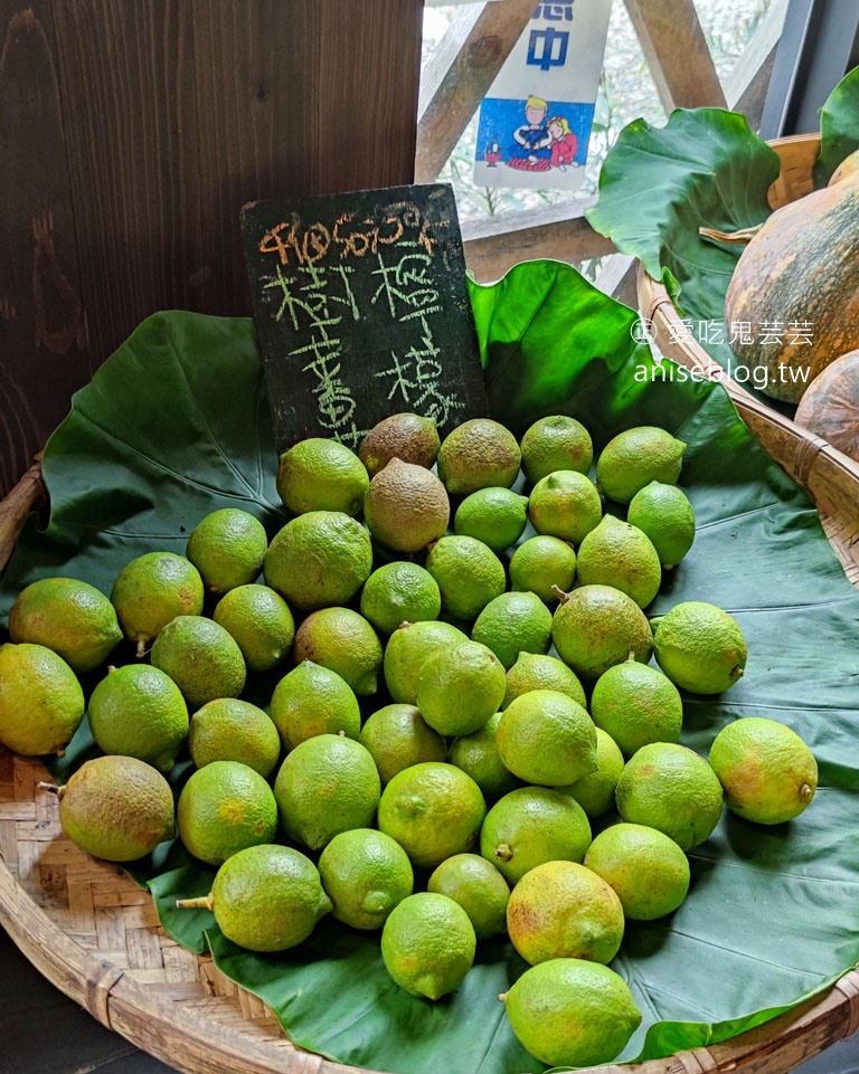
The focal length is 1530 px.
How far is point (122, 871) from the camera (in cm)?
77.1
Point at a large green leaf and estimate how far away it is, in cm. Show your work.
Position in the image: (686, 200)
Edges: (657, 341), (695, 108)
Size in the image = √((695 − 657)² + (341 − 108)²) = 236 px
True size ≈ 17.8 cm
Distance from the camera = focal length × true size / size in the image = 1530 × 17.8 / 236 = 115.4 cm
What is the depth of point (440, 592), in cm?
85.9
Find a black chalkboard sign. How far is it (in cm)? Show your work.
Position in the image: (362, 311)
Edges: (329, 195), (392, 411)
Size in the image = √((392 − 329)² + (411 − 195)²) = 225 px
True size ≈ 13.7 cm
Distance from the camera = focal length × true size / size in the image = 1530 × 13.7 / 225 = 93.2 cm
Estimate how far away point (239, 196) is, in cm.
90.7
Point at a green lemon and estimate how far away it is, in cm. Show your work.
Position in the image: (265, 897)
Edges: (177, 903), (327, 895)
Size in the image = √((327 − 177)² + (903 − 895)²) = 150 px
True size ≈ 7.2 cm
Distance from the camera = focal length × true size / size in the image = 1530 × 7.2 / 150 = 73.4 cm
